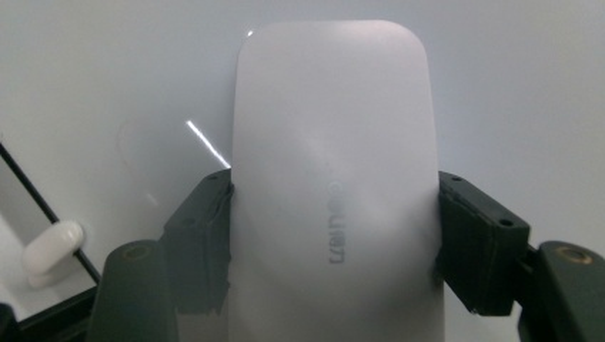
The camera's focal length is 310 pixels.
[request] How much distance separates the camera from the eraser @ (333, 185)? Measure in centimetres. A rough figure will do. Write numbers in words.
[reply] Eight centimetres
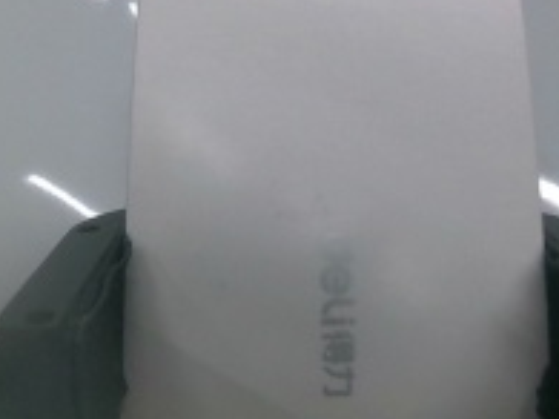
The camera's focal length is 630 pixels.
[request] How much distance separates the camera from the white eraser @ (328, 228)? Measure in centimetres. A rough figure will do. Write numbers in words.
[reply] Eight centimetres
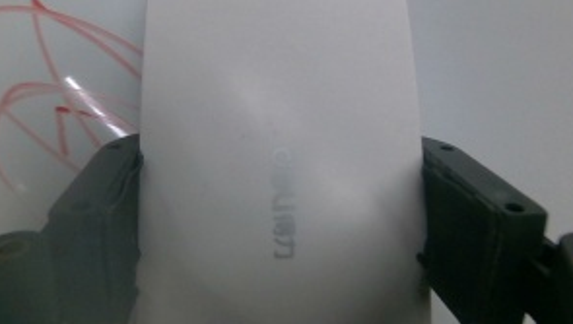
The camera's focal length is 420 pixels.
[request] How much distance separates the camera from the point at (505, 233)? Measure in centimetres. A rough figure will do. Write numbers in words.
[reply] Seven centimetres
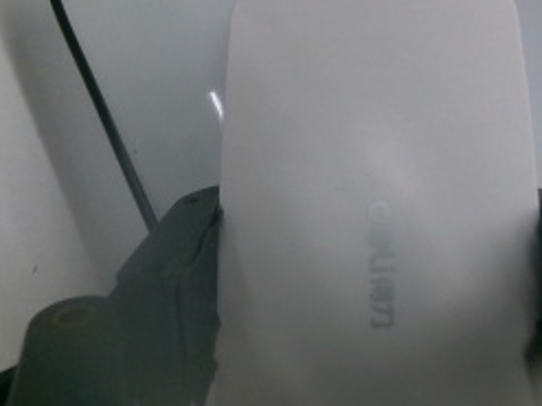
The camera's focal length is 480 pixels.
[request] How much distance separates the camera from the white rounded plastic eraser @ (376, 224)? Measure in centimetres. A rough figure will do. Write numbers in words.
[reply] Eight centimetres
